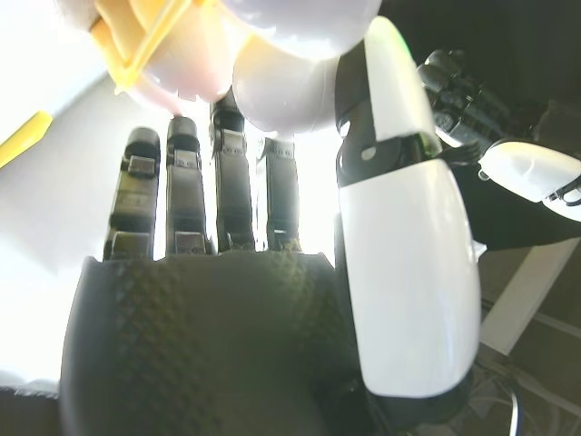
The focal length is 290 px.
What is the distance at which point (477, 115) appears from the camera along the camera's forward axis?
203 mm

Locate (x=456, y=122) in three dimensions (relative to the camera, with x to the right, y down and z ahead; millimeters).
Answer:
(119, -81, 205)

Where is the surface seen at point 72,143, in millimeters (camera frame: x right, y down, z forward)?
(-245, -102, 311)

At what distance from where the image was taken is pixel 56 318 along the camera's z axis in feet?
1.131

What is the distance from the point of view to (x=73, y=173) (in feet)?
1.043

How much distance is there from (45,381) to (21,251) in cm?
18.2

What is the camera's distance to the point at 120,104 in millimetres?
322

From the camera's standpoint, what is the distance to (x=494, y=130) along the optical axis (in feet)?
0.672

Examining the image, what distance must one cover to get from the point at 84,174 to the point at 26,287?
148 millimetres

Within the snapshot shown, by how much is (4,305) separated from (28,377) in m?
0.105

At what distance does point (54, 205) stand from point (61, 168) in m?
0.043

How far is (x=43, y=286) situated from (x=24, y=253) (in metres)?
0.044

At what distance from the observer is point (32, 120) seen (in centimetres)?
20.4

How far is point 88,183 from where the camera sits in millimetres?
328

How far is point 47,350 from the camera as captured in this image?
1.142 feet

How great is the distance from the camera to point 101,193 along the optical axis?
337 mm

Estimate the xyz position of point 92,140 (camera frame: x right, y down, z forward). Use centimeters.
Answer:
(-22.7, -10.7, 31.9)
